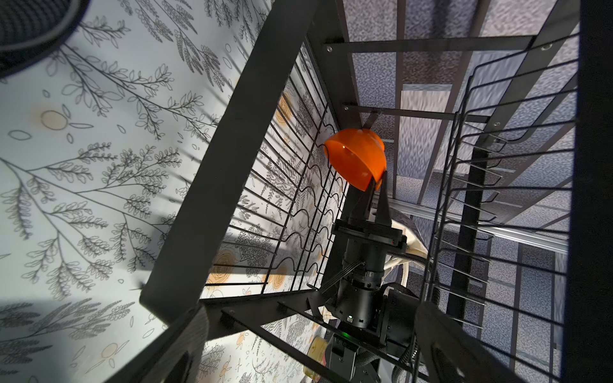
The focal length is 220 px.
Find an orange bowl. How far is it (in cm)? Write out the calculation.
Position in the image: (354, 148)
Edges: (338, 132), (380, 178)
Size in pixels = sqrt((380 - 338)**2 + (178 - 132)**2) = 62 px
True size ~ 8.7 cm
Depth = focal length * true size / size in pixels = 220 * 8.7 / 62 = 30.9 cm
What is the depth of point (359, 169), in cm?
35.9
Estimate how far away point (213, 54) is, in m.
0.178
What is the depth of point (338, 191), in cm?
53.9
